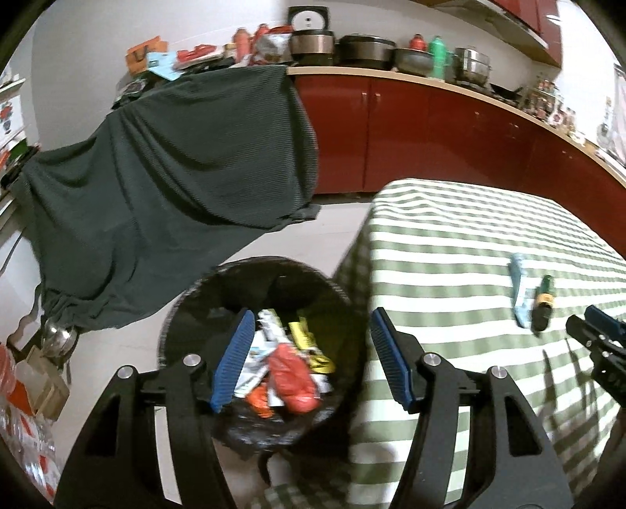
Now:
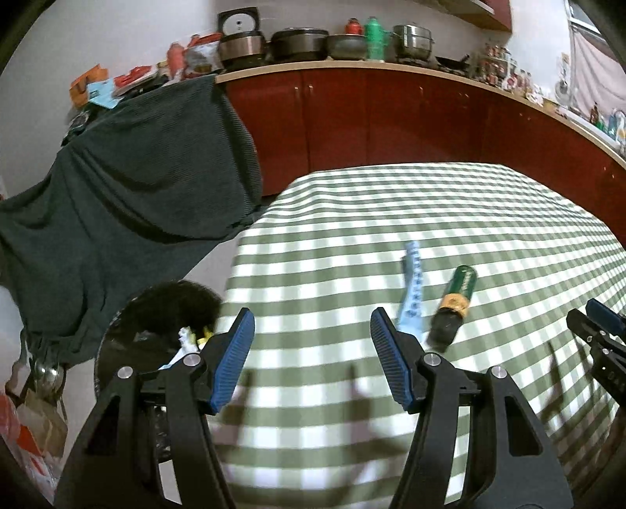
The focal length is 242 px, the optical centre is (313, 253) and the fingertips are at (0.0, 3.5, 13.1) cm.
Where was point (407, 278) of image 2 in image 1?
[515, 280]
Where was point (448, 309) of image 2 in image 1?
[544, 303]
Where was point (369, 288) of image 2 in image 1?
[491, 283]
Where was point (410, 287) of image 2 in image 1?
[519, 286]
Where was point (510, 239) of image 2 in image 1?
[567, 263]
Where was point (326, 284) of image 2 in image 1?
[461, 275]
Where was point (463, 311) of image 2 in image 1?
[552, 306]
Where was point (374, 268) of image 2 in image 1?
[490, 269]
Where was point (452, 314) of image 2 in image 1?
[547, 307]
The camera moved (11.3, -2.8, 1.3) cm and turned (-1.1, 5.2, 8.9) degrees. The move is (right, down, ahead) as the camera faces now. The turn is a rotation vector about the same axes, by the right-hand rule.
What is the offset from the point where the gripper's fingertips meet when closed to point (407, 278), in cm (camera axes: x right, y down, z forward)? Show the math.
Same point in image 1: (515, 280)
Lens distortion: too large to triangulate
Estimated depth ~ 19.0 cm
Right of the camera ~ 7.8 cm
Down from the camera ~ 2.1 cm
Offset = (right, down, depth) - fingertips = (7.8, 2.1, 19.0) - (0.0, 3.5, 13.1) = (7.8, -1.4, 5.9) cm
Would the fingertips close on that exact spot? no
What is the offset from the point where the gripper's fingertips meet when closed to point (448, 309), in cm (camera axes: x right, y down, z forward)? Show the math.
Same point in image 1: (544, 303)
Lens distortion: too large to triangulate
Estimated depth ~ 15.1 cm
Right of the camera ~ 9.7 cm
Down from the camera ~ 4.0 cm
Offset = (right, down, depth) - fingertips = (9.7, 4.0, 15.1) - (0.0, 3.5, 13.1) = (9.7, 0.5, 2.0) cm
Would the fingertips close on that exact spot? no
